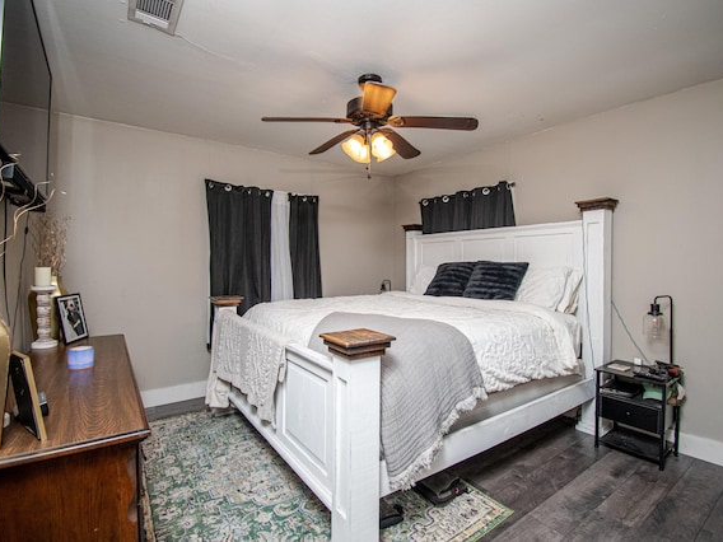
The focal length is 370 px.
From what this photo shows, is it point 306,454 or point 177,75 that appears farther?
point 177,75

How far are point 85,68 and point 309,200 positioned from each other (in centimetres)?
220

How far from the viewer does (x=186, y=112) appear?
2.96 meters

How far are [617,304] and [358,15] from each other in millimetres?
2691

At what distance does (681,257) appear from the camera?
2.48m

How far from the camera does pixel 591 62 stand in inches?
85.1

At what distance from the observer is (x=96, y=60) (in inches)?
87.2

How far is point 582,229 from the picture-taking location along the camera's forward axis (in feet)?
9.43

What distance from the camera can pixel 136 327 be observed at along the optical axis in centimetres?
331

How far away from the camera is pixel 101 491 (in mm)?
967

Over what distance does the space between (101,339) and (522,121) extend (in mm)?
3507

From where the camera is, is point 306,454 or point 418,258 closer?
point 306,454

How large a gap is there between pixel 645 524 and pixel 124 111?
4.25 meters

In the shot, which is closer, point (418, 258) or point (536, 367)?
point (536, 367)

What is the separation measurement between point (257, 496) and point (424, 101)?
2742mm

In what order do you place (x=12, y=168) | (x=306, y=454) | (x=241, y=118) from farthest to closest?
(x=241, y=118) → (x=306, y=454) → (x=12, y=168)

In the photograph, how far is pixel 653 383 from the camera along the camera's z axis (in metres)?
2.31

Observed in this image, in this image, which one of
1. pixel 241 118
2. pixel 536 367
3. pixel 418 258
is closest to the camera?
pixel 536 367

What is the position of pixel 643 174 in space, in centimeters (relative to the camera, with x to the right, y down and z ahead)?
(208, -71, 266)

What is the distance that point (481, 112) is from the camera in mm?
2898

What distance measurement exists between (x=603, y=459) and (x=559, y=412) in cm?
38

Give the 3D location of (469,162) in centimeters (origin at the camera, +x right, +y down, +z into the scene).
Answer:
(117, -118, 397)

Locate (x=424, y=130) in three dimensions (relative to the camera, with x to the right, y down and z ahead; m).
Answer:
(0.57, -1.26, 3.29)
